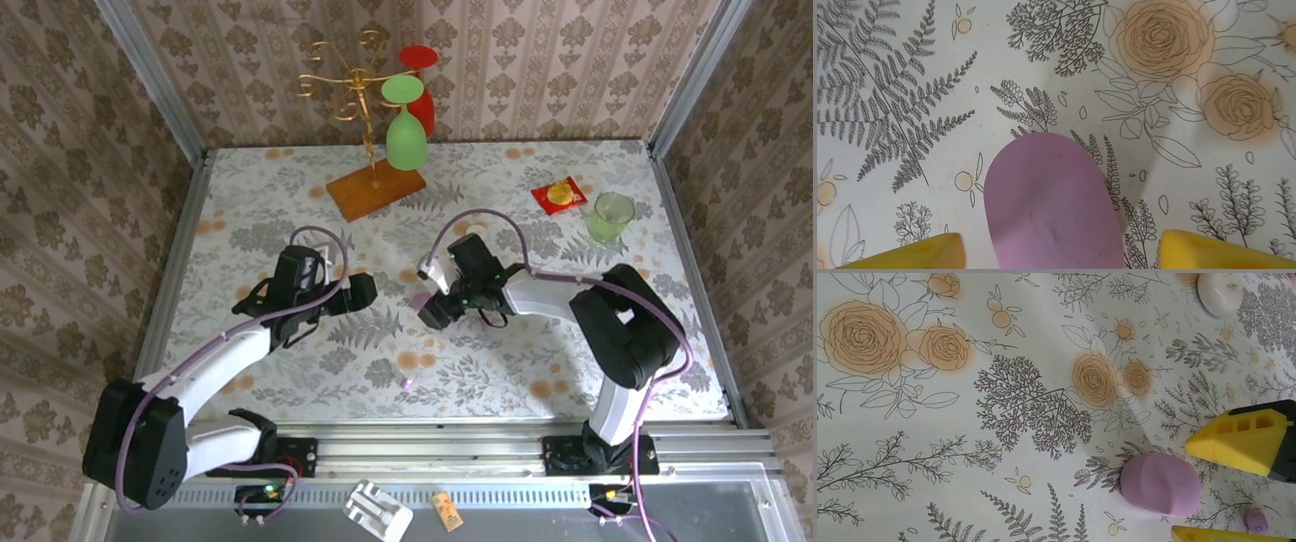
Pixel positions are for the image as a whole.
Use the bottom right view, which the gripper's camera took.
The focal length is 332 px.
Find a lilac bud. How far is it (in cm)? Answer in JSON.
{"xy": [1256, 521], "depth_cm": 28.5}
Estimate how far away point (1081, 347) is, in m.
0.235
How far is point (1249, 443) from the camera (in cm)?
21.8
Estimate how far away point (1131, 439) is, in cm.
24.4
